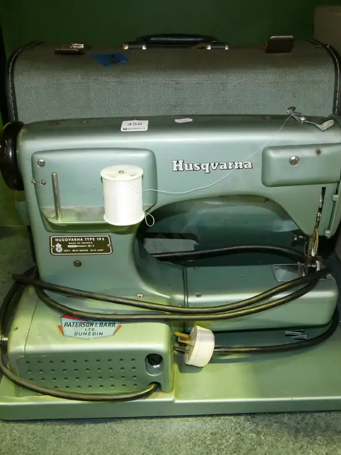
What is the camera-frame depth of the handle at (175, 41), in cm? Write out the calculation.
Edge pixels: (123, 44), (227, 43)
True span parallel to the image plane: about 14.0 cm
Span in the image = sqrt((227 - 123)^2 + (44 - 43)^2) = 104 px
Focal length: about 530 px
Depth = focal length * true span / span in the image = 530 * 14.0 / 104 = 71.3 cm
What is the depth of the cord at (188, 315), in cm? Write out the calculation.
Edge pixels: (0, 340), (338, 317)
True span parallel to the image plane: about 39.8 cm
Span in the image = sqrt((338 - 0)^2 + (340 - 317)^2) = 339 px
Depth = focal length * true span / span in the image = 530 * 39.8 / 339 = 62.2 cm
